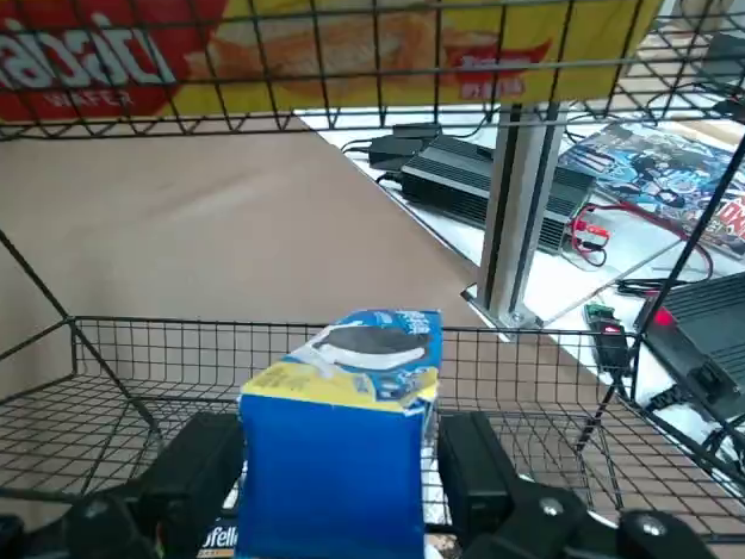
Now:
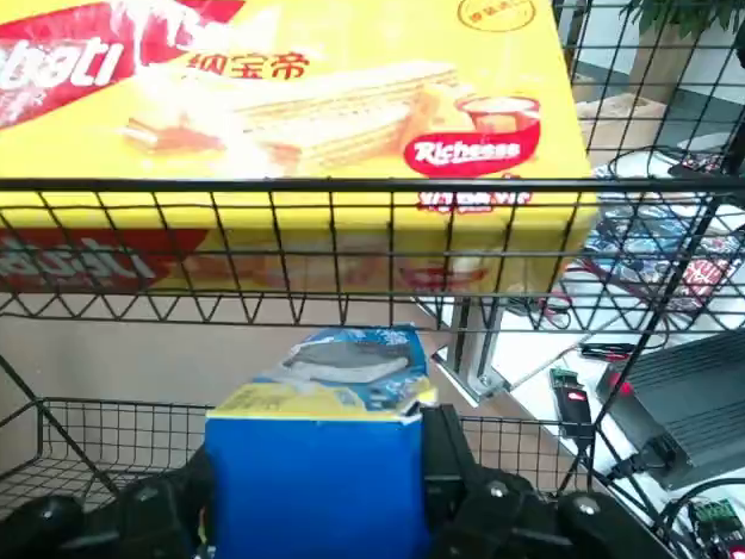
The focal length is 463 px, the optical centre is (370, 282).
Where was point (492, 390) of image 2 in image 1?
[525, 325]
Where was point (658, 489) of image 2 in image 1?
[701, 419]
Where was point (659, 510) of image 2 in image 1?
[701, 441]
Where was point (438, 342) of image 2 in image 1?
[466, 280]
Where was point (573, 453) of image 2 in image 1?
[610, 386]
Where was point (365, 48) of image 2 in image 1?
out of view
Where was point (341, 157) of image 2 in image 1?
out of view
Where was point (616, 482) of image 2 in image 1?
[656, 413]
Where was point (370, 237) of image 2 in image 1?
out of view
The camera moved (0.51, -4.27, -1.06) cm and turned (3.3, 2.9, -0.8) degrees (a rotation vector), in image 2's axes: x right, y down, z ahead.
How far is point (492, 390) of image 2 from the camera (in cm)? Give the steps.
Match in image 1: (525, 325)
Lens distortion: small
With the camera's turn undone = (525, 325) rotated by (-3.3, -2.9, 0.8) degrees = (500, 353)
Disparity in y = 353 - 390 = -37 px
Pixels from centre = 353 - 282 = 71 px
Depth = (focal length * move down - pixels from centre * move ahead) / disparity = (463 * (-4.27) - 71 * (-1.06)) / (-37) = (-1977.01 - (-75.26)) / (-37) = -1901.75 / (-37) = 51.4 cm
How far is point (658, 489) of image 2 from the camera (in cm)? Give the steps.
Match in image 1: (701, 419)
Lens distortion: small
With the camera's turn undone = (701, 419) rotated by (-3.3, -2.9, 0.8) degrees = (670, 448)
Disparity in y = 448 - 489 = -41 px
Pixels from centre = 448 - 282 = 166 px
Depth = (focal length * move down - pixels from centre * move ahead) / disparity = (463 * (-4.27) - 166 * (-1.06)) / (-41) = (-1977.01 - (-175.96)) / (-41) = -1801.05 / (-41) = 43.9 cm
